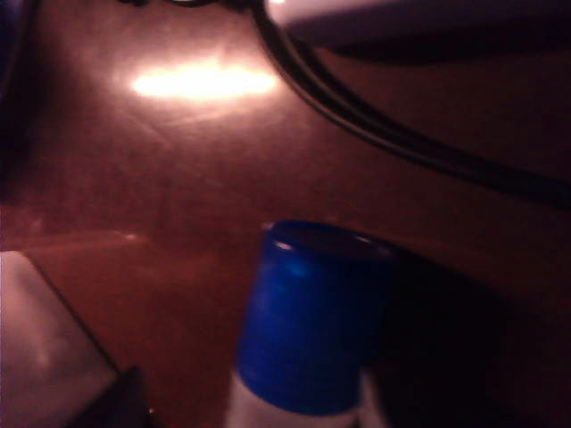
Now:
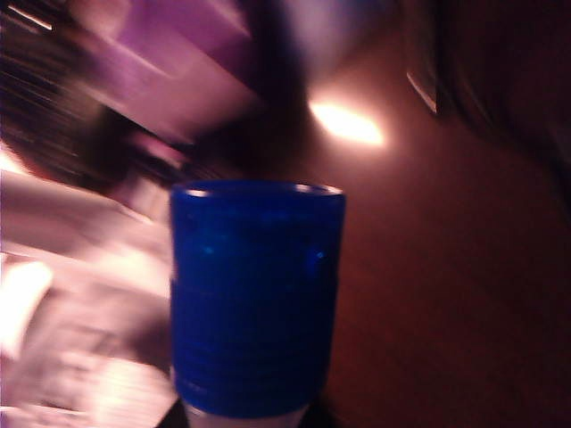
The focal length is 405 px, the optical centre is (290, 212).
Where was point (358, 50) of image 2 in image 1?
out of view
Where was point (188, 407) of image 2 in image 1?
on the gripper
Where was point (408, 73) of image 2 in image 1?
out of view
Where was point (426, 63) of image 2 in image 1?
out of view
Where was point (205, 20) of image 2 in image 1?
out of view
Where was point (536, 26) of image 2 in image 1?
out of view
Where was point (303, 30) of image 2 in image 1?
out of view
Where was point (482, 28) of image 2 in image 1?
out of view
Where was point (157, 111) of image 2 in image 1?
out of view
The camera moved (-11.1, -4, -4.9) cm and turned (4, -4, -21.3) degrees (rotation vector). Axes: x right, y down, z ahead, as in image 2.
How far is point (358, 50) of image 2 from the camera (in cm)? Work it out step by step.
Same point in image 1: out of view, so can't triangulate
Depth by eye ≈ 28.2 cm
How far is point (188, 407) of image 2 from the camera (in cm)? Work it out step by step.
Same point in image 1: it moves with the camera, so can't triangulate
Depth by eye ≈ 7.9 cm
